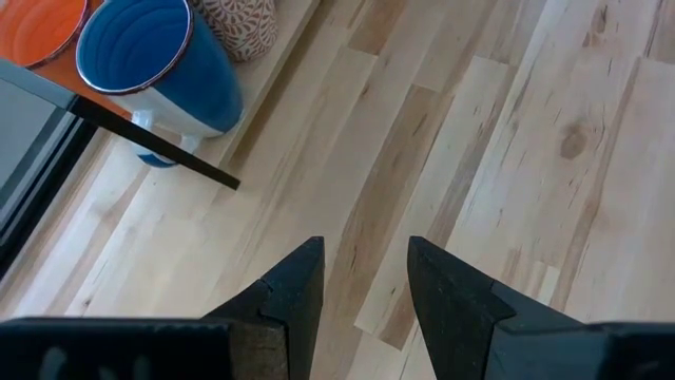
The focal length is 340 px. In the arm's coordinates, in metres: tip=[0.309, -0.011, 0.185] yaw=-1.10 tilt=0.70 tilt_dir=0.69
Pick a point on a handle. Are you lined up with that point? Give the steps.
Handle: pixel (146, 115)
Where the gripper would land if lowered straight down: (394, 287)
Error right in the image ≈ -0.158 m
Error up in the image ≈ 0.108 m
Image right, in the arm's axes = (cos(yaw), sin(yaw)) = (cos(-1.10), sin(-1.10)) = (0.454, -0.891)
Image up, in the arm's axes = (-sin(yaw), cos(yaw)) = (0.891, 0.454)
Move = error right * image right + error up * image up = -0.158 * (0.454, -0.891) + 0.108 * (0.891, 0.454) = (0.024, 0.190) m
Target = tip + move = (0.309, -0.011) + (0.024, 0.190) = (0.333, 0.179) m
Distance to move = sqrt(0.024^2 + 0.190^2) = 0.192 m
Lined up (within 0.02 m)? 0.192 >= 0.02, so no
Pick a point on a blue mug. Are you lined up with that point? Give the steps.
Blue mug: pixel (153, 62)
Where the gripper would land if lowered straight down: (394, 287)
Error right in the image ≈ -0.171 m
Error up in the image ≈ 0.164 m
Image right, in the arm's axes = (cos(yaw), sin(yaw)) = (cos(-1.10), sin(-1.10)) = (0.454, -0.891)
Image up, in the arm's axes = (-sin(yaw), cos(yaw)) = (0.891, 0.454)
Move = error right * image right + error up * image up = -0.171 * (0.454, -0.891) + 0.164 * (0.891, 0.454) = (0.068, 0.227) m
Target = tip + move = (0.309, -0.011) + (0.068, 0.227) = (0.377, 0.216) m
Distance to move = sqrt(0.068^2 + 0.227^2) = 0.237 m
Lined up (within 0.02 m)? 0.237 >= 0.02, so no
